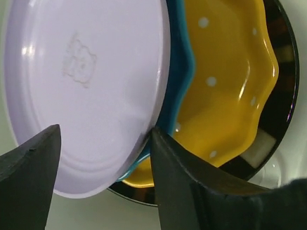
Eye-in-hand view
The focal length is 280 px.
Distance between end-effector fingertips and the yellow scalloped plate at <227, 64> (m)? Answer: 0.113m
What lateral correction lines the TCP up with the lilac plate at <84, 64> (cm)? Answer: 1.8cm to the left
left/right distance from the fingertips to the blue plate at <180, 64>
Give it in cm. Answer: 4.6cm to the right
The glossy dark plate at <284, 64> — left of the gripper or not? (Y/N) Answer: N
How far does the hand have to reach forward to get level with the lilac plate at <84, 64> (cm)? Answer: 7.5cm
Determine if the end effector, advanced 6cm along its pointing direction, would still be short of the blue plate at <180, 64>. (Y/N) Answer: N
